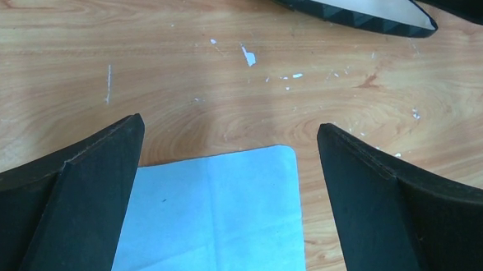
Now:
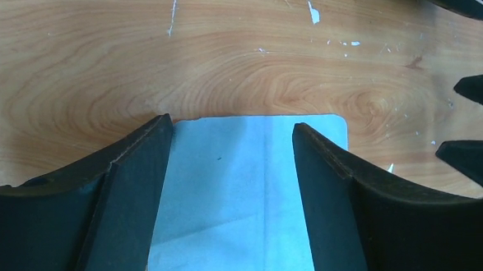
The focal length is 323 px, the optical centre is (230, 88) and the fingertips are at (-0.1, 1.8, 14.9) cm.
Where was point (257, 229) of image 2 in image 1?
[208, 258]
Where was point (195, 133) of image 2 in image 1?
[139, 181]
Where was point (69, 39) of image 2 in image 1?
[19, 121]
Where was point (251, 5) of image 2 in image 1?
[183, 61]
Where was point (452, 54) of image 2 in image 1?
[412, 66]
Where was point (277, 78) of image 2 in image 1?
[216, 121]
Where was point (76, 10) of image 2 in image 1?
[23, 96]
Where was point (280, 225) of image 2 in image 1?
[232, 252]
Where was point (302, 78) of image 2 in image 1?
[242, 117]
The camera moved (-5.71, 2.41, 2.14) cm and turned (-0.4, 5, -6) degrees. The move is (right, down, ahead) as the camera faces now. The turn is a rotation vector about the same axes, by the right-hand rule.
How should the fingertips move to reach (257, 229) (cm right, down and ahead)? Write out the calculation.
Match in image 1: (208, 258)
Lens distortion: small
Corrected for the turn = (208, 258) rotated by (0.4, -5, 6) degrees = (162, 252)
Shift in x = 162 - 257 = -95 px
Pixels from centre = 162 - 230 = -68 px
Depth = (focal length · move right - pixels from centre · move ahead) / shift = (323 · (-5.71) - (-68) · 2.14) / (-95) = (-1844.33 - (-145.52)) / (-95) = -1698.81 / (-95) = 17.9 cm
Right of the camera = (x - centre x) · depth / focal length = (257 - 230) · 17.9 / 323 = 1.5 cm
Down from the camera = (y - centre y) · depth / focal length = (229 - 88) · 17.9 / 323 = 7.8 cm
Offset = (right, down, depth) - fingertips = (1.5, 7.8, 17.9) - (-0.1, 1.8, 14.9) = (1.6, 6.0, 3.0) cm
Would the fingertips close on that exact spot? no
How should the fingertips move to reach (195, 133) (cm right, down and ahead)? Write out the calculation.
Match in image 1: (139, 181)
Lens distortion: small
Corrected for the turn = (139, 181) rotated by (0.4, -5, 6) degrees = (98, 170)
Shift in x = 98 - 195 = -97 px
Pixels from centre = 98 - 230 = -132 px
Depth = (focal length · move right - pixels from centre · move ahead) / shift = (323 · (-5.71) - (-132) · 2.14) / (-97) = (-1844.33 - (-282.48)) / (-97) = -1561.85 / (-97) = 16.1 cm
Right of the camera = (x - centre x) · depth / focal length = (195 - 230) · 16.1 / 323 = -1.7 cm
Down from the camera = (y - centre y) · depth / focal length = (133 - 88) · 16.1 / 323 = 2.2 cm
Offset = (right, down, depth) - fingertips = (-1.7, 2.2, 16.1) - (-0.1, 1.8, 14.9) = (-1.6, 0.4, 1.2) cm
Would the fingertips close on that exact spot? maybe
